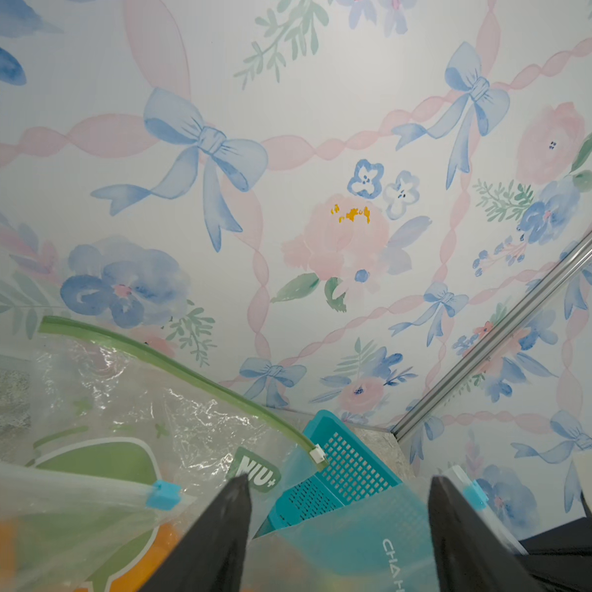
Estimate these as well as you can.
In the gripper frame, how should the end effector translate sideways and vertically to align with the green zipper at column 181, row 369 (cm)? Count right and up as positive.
-12, -7

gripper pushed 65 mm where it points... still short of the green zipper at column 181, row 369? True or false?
true

